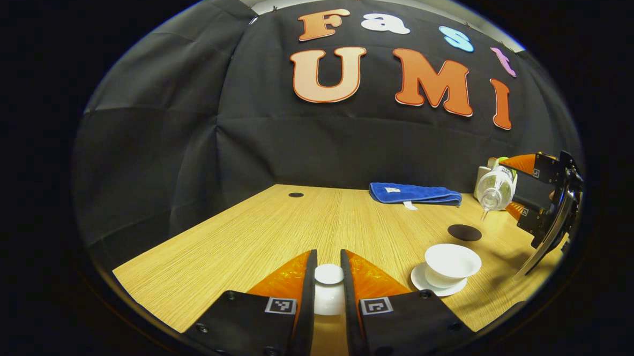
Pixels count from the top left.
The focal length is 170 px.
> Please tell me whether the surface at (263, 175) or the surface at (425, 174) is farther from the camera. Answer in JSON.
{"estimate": "surface at (263, 175)"}
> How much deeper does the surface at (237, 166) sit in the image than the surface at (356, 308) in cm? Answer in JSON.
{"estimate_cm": 61.7}
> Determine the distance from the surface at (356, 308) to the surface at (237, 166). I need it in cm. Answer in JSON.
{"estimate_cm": 72.5}
